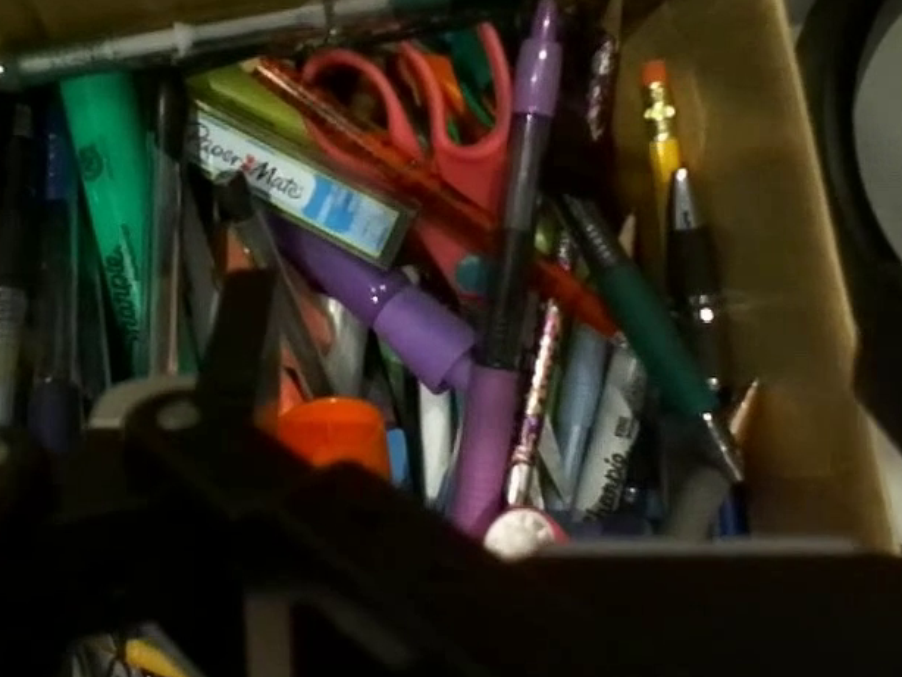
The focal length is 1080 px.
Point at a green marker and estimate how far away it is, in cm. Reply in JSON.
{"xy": [96, 96], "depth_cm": 25.9}
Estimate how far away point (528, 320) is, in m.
0.262
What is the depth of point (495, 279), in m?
0.257
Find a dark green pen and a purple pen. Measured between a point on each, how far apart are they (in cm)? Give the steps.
Dark green pen: pixel (630, 297), depth ≈ 25.2 cm
Purple pen: pixel (415, 323), depth ≈ 25.8 cm
Offset in the image plane ≈ 5.1 cm
Depth offset = 25.8 - 25.2 = 0.6 cm
Straight-line distance = √(offset in the image plane² + depth offset²) = √(5.1² + 0.6²) = 5.1 cm
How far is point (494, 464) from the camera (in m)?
0.246
